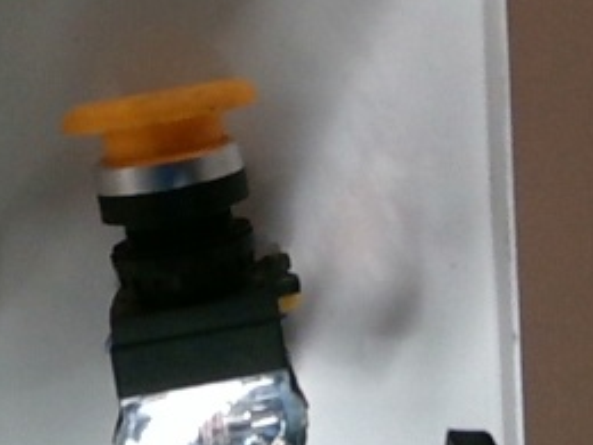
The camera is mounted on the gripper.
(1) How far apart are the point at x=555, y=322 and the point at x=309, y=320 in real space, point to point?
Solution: 253 mm.
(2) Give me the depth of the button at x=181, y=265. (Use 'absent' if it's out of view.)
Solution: 171 mm.
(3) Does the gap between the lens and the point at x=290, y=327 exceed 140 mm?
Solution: Yes.
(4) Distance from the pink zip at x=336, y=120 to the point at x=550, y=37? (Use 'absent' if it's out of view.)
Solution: absent
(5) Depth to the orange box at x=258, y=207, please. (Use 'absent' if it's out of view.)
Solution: absent
